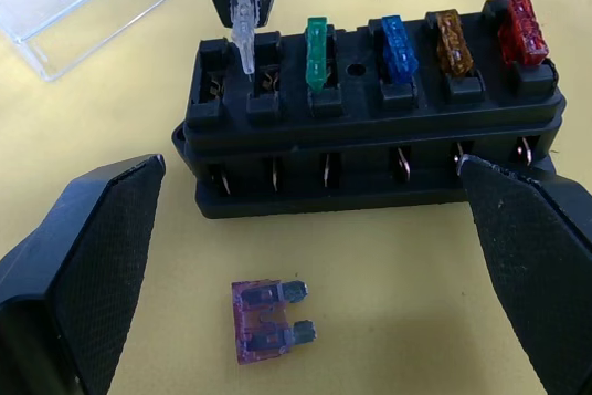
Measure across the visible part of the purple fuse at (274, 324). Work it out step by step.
Actual size ≈ 1.8 cm
Endpoints: (271, 280), (277, 357)
Size in the image = √((277 - 271)² + (357 - 280)²) = 77 px
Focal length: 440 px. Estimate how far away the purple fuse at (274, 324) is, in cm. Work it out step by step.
Distance = focal length × actual size / size in the image = 440 × 1.8 / 77 = 10.3 cm
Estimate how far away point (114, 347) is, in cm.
7.3
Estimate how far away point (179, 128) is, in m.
0.131
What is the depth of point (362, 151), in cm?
10.9
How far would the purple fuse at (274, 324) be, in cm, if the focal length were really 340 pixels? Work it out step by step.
Distance = focal length × actual size / size in the image = 340 × 1.8 / 77 = 7.9 cm
